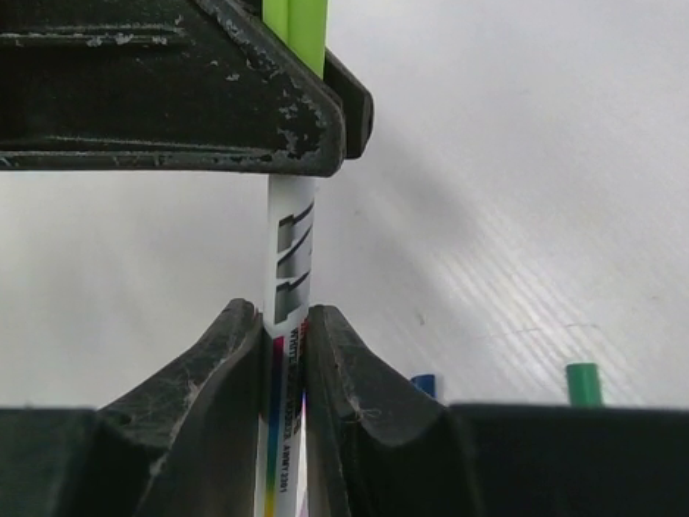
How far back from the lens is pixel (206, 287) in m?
About 0.320 meters

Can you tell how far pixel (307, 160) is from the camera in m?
About 0.108 meters

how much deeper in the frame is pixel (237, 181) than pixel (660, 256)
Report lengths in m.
About 0.079 meters

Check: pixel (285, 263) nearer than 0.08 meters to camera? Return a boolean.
False

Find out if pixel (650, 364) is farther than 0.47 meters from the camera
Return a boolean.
False

